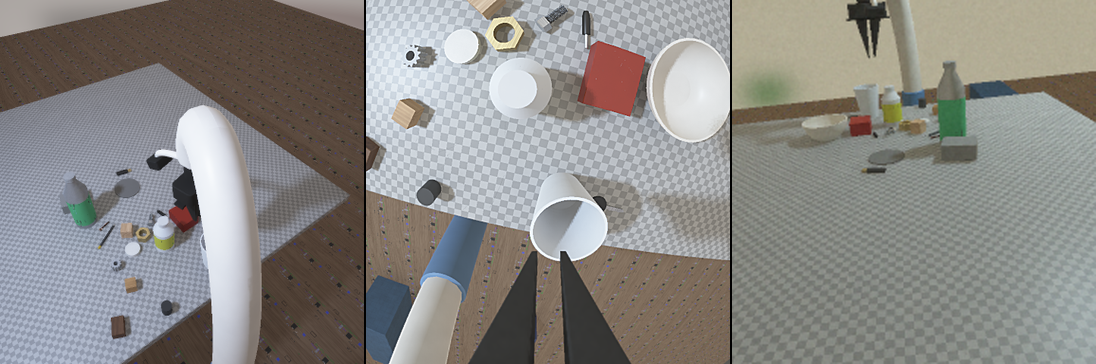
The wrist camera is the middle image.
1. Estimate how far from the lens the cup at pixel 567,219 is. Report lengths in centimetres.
32.4 cm
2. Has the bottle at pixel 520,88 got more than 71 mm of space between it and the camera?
yes
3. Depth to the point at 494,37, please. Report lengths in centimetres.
24.3 cm
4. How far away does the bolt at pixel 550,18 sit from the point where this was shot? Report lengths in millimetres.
238 mm
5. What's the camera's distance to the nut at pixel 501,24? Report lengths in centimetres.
23.8 cm
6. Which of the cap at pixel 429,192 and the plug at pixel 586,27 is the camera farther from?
the cap
